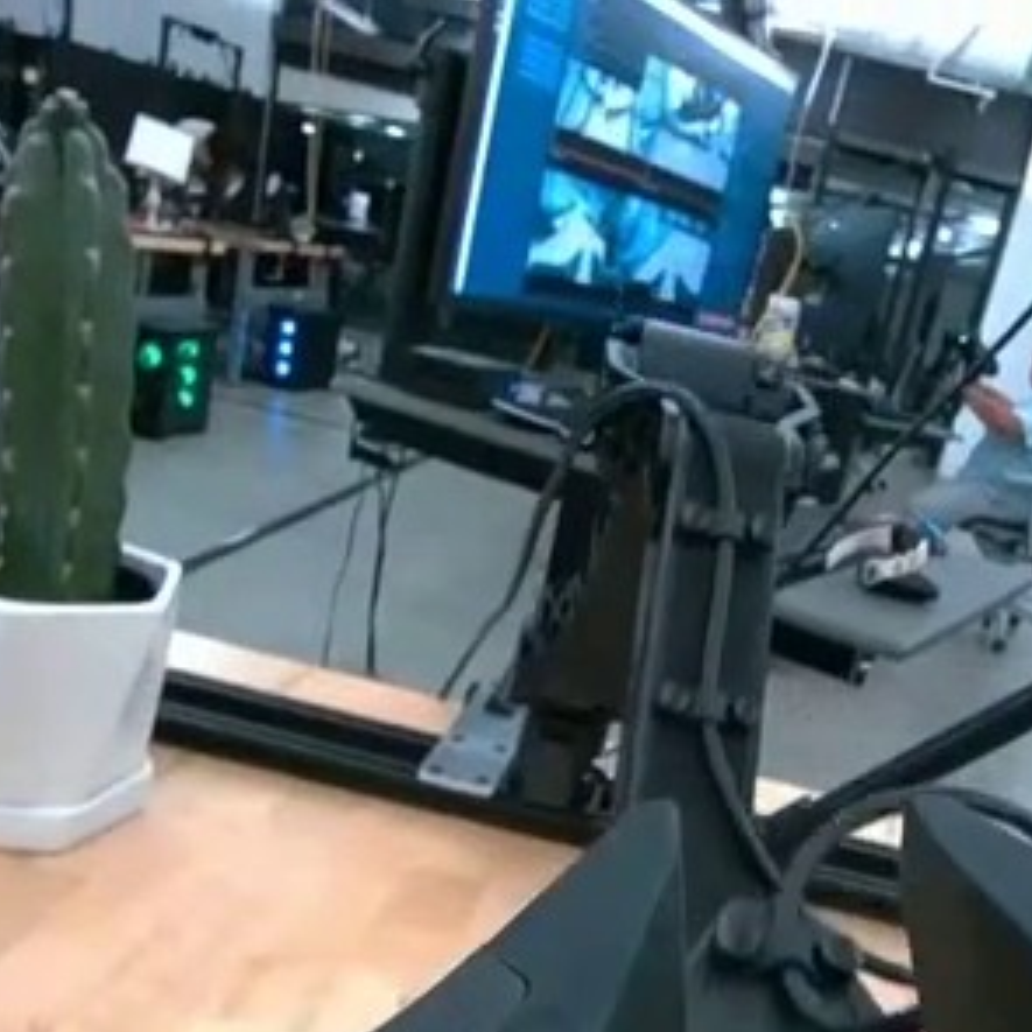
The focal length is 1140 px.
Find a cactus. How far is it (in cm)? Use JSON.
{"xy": [68, 257], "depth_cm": 52.8}
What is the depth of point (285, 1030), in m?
0.507
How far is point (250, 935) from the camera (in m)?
0.562
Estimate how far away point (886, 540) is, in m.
1.306
